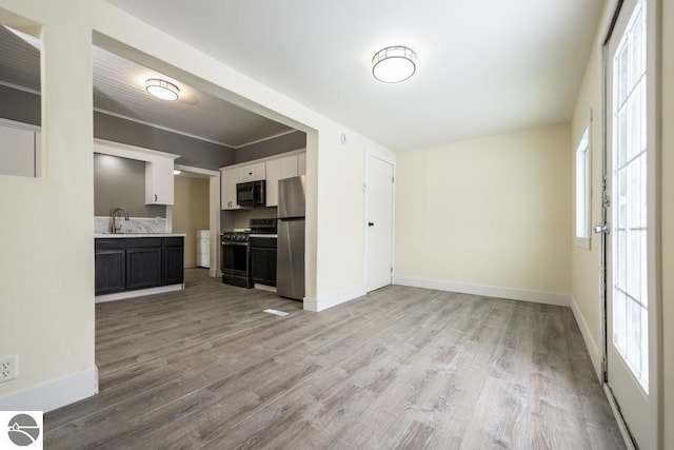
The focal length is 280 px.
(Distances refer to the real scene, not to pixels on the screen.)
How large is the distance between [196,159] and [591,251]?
5.60 metres

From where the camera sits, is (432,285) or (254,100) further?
(432,285)

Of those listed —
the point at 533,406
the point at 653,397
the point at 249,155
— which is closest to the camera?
the point at 653,397

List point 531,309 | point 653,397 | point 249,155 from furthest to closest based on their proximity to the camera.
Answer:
1. point 249,155
2. point 531,309
3. point 653,397

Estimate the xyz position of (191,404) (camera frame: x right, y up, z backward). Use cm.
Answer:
(-78, -96, -148)

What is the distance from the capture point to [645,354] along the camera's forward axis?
1.17 m

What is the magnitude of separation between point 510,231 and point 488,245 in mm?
337

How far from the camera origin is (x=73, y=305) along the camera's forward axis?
1.48 meters

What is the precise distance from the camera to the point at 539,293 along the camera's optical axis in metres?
3.61

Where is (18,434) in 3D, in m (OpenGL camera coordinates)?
(-1.38, -0.90, -1.20)

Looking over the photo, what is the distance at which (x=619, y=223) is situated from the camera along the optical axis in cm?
147

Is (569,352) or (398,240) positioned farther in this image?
(398,240)

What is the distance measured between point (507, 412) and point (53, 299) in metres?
2.41

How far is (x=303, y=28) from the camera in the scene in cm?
188

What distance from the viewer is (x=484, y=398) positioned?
1.56 metres

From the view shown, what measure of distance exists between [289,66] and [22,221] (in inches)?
77.7

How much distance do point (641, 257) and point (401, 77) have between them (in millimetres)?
1869

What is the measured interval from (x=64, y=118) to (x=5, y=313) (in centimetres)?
99

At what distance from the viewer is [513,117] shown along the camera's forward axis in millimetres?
3312

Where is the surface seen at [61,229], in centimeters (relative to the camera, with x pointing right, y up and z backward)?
(-144, -2, -145)

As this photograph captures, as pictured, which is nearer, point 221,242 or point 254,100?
point 254,100

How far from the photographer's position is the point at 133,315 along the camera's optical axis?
9.98 feet

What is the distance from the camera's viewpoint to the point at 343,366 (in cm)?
192
